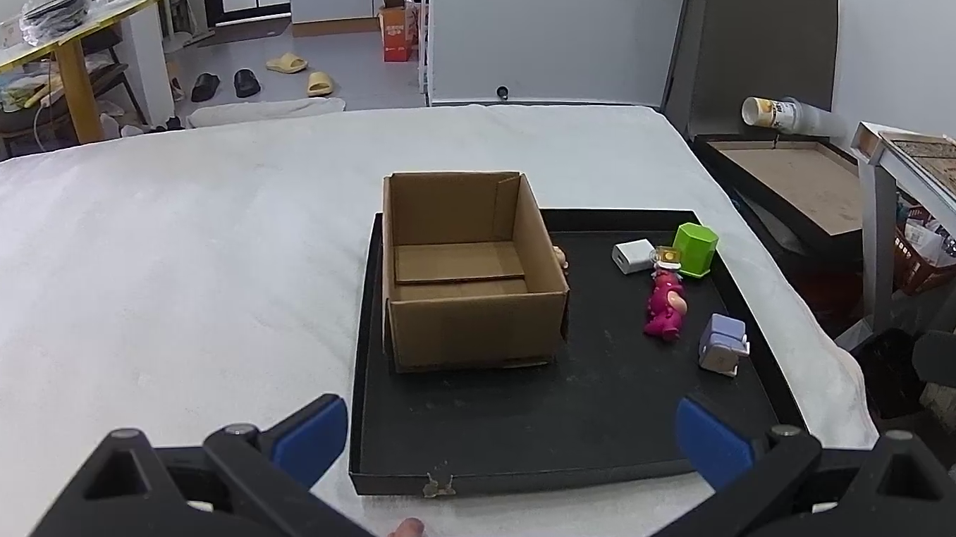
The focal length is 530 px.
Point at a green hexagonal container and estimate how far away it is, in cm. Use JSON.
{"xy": [696, 249], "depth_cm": 59.1}
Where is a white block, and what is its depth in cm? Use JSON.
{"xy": [632, 256], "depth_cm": 60.8}
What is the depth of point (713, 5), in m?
0.92
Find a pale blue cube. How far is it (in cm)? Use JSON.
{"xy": [722, 344], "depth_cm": 49.1}
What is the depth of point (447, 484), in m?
0.38
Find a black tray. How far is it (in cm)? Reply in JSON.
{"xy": [571, 439], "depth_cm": 44.6}
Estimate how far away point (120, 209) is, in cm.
64.8
